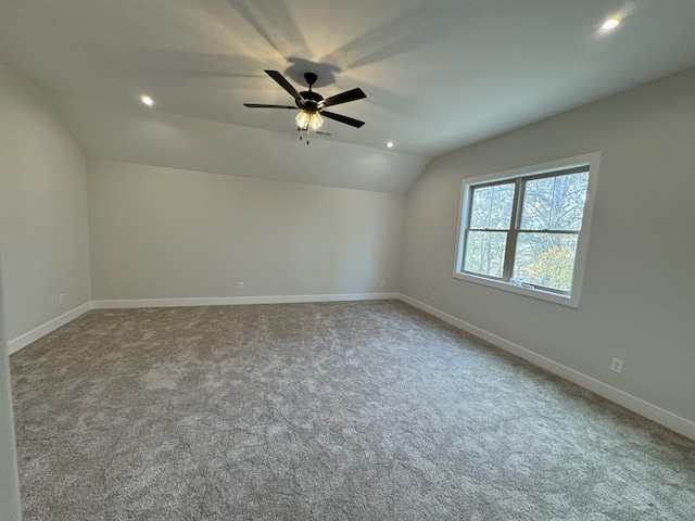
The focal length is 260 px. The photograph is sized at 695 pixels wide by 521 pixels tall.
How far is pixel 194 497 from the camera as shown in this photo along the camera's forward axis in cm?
137

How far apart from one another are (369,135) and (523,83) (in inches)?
74.0

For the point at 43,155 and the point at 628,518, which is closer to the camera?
the point at 628,518

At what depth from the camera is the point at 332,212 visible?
5113 millimetres

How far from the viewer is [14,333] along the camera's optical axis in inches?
107

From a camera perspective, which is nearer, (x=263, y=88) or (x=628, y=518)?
(x=628, y=518)

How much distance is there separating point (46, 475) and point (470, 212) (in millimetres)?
4809

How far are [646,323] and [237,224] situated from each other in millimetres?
5178

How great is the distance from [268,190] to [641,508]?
5.15 meters

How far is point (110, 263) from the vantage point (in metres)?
4.10

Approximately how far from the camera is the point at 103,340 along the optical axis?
3070 millimetres

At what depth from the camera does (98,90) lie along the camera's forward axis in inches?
112

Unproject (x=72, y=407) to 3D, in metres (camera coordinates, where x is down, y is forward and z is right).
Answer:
(1.09, 1.96, -2.04)

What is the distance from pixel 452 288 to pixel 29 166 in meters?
5.46

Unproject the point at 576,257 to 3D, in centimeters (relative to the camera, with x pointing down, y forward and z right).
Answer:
(-3, 269, 232)

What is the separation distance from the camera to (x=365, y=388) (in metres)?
2.39

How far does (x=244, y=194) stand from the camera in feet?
15.1

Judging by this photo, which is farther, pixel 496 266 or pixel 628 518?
pixel 496 266

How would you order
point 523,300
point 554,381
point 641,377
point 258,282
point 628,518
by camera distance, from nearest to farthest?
point 628,518 < point 641,377 < point 554,381 < point 523,300 < point 258,282

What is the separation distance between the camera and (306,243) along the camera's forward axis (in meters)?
5.05

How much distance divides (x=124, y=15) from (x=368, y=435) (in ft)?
11.0

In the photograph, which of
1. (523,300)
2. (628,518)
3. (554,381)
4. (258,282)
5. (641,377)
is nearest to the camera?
(628,518)

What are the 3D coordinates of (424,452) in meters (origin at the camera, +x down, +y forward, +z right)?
(1.25, 1.72, 0.50)
